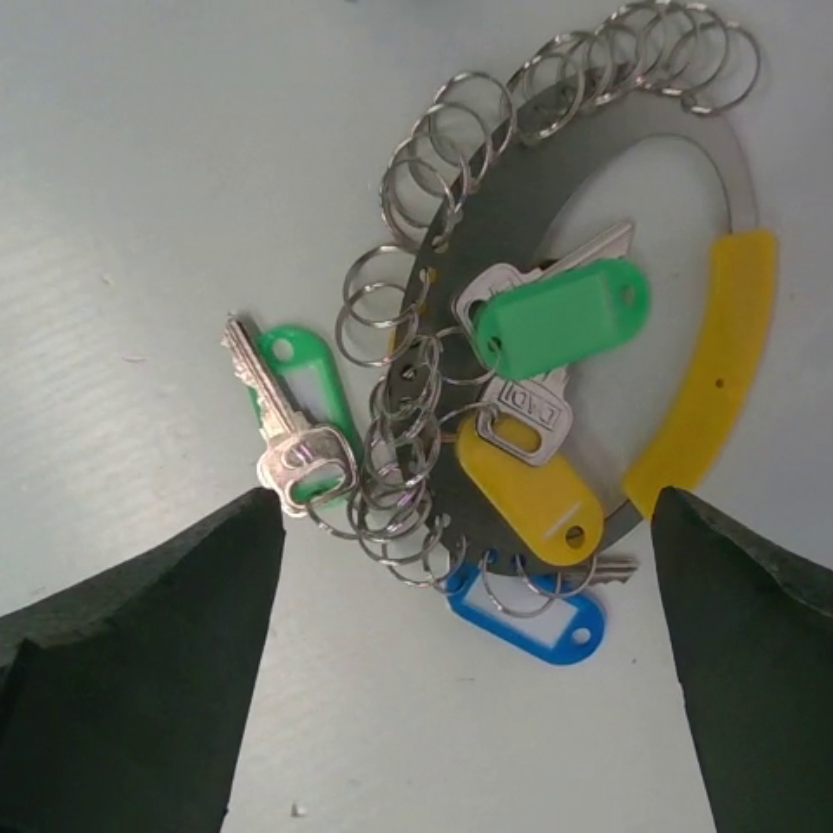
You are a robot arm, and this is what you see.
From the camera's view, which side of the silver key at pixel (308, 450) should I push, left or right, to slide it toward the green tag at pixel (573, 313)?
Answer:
left
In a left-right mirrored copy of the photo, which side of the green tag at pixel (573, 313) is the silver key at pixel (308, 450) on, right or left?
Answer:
right
